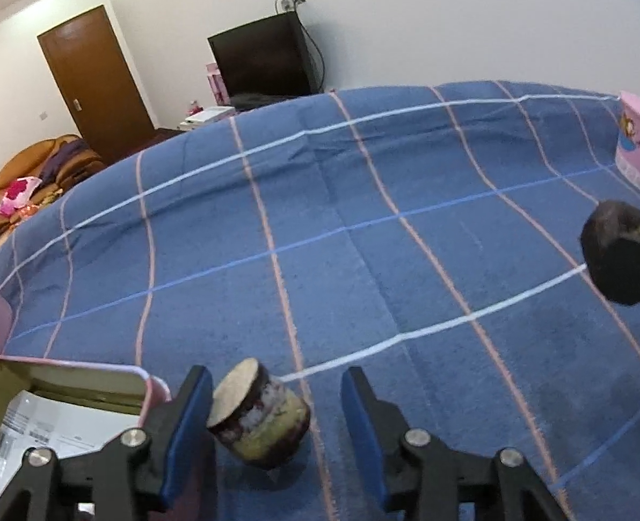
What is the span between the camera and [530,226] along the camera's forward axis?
193 millimetres

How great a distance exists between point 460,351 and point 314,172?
0.529 ft

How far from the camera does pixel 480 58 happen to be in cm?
84.3

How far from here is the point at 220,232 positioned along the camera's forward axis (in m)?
0.228

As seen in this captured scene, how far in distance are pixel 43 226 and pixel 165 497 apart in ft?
1.012

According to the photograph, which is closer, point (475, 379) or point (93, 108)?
point (475, 379)

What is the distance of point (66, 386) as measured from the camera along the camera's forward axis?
0.126 metres

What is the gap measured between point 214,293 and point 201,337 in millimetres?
33

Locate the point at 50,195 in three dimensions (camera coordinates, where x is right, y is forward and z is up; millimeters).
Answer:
(-1763, 1611, 490)

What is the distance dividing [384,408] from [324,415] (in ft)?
0.149

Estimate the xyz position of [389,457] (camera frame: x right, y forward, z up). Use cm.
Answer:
(1.9, 6.9, -4.7)

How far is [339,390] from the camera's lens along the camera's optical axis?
133 mm

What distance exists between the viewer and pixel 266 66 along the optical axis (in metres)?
1.445

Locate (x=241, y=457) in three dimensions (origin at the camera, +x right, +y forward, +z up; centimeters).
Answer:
(-2.6, 9.7, -6.8)

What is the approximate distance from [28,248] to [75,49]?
419.1cm

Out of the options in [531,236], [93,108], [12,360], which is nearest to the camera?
[12,360]

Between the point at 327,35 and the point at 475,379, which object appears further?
the point at 327,35

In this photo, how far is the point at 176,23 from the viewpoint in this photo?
197.3cm

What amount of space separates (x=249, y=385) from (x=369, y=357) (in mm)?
62

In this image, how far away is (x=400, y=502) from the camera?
6.1 centimetres

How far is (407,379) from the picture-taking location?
13.2cm

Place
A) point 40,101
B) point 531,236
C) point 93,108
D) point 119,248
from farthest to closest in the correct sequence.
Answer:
point 93,108 > point 40,101 > point 119,248 > point 531,236

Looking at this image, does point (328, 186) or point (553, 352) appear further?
point (328, 186)
